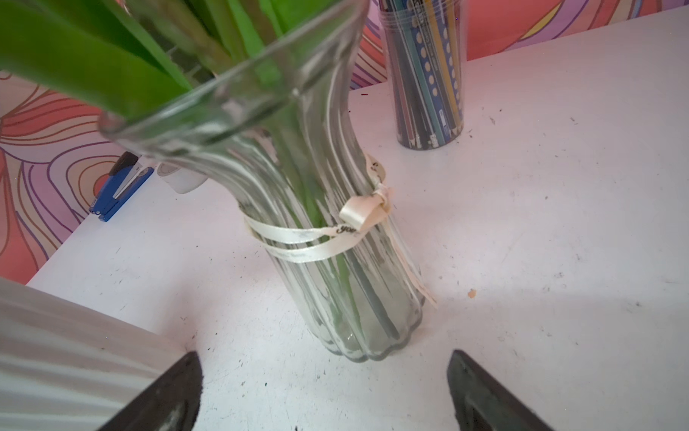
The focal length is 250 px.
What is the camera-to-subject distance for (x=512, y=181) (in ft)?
0.905

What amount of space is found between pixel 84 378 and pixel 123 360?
2.5 centimetres

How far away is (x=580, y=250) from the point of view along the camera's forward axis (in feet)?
0.716

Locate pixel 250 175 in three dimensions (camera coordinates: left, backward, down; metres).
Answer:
(0.034, -0.090, -0.013)

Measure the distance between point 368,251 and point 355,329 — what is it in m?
0.071

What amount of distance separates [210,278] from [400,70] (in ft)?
1.078

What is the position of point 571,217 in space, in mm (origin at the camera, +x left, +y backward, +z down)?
(-197, -237, 2)

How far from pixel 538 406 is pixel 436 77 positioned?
0.275m

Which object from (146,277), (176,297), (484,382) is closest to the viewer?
(484,382)

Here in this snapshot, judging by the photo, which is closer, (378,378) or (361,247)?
(361,247)

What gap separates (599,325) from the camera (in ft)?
0.611

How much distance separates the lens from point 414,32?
0.823 feet

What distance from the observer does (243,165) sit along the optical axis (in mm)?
86

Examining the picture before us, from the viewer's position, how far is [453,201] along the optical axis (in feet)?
0.927

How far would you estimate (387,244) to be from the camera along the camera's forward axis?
146 mm

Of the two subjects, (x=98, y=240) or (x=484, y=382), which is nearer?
(x=484, y=382)

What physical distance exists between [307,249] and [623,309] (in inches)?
8.85

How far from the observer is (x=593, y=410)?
16.3cm

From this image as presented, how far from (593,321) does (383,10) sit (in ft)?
0.967

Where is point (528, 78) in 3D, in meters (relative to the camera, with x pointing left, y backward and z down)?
(-0.250, -0.370, -0.174)

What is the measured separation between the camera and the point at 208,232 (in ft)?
1.257

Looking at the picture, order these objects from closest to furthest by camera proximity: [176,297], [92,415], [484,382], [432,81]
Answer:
[484,382] → [92,415] → [432,81] → [176,297]

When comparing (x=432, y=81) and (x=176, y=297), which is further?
(x=176, y=297)
